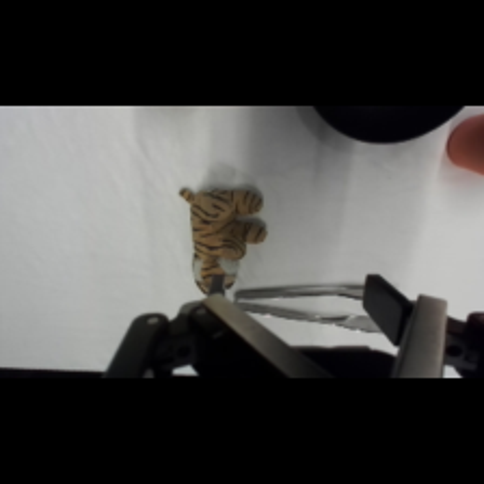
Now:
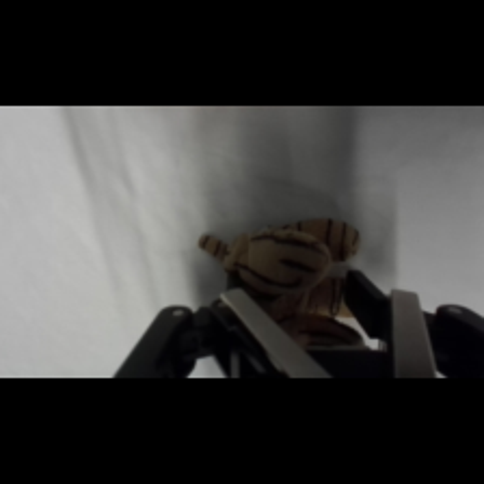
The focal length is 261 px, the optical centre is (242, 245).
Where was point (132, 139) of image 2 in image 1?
[151, 128]
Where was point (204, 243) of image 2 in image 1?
[182, 192]
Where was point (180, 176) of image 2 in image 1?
[175, 153]
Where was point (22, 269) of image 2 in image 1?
[77, 189]
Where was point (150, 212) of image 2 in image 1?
[155, 170]
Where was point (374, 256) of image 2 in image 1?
[271, 214]
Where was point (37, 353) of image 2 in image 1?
[78, 240]
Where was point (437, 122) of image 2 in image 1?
[309, 151]
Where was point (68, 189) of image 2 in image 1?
[111, 148]
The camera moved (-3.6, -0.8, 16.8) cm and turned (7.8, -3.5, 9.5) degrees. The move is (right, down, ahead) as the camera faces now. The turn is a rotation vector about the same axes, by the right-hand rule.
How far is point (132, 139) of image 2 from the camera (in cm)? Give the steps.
Same point in image 1: (151, 128)
Lens distortion: small
Without the rotation = (151, 128) rotated by (-7.8, 3.5, -9.5) degrees = (158, 184)
Parallax in y = 184 - 139 = 45 px
Pixels from centre = 184 - 245 = -61 px
Depth = (focal length · move down - pixels from centre · move ahead) / parallax = (261 · (-0.8) - (-61) · 16.8) / 45 = (-208.8 - (-1024.8)) / 45 = 816 / 45 = 18.1 cm
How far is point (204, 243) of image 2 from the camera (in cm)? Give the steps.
Same point in image 1: (182, 192)
Lens distortion: small
Without the rotation = (182, 192) rotated by (-7.8, 3.5, -9.5) degrees = (195, 237)
Parallax in x = 195 - 204 = -9 px, too small to triangulate
Depth ≈ 18.7 cm
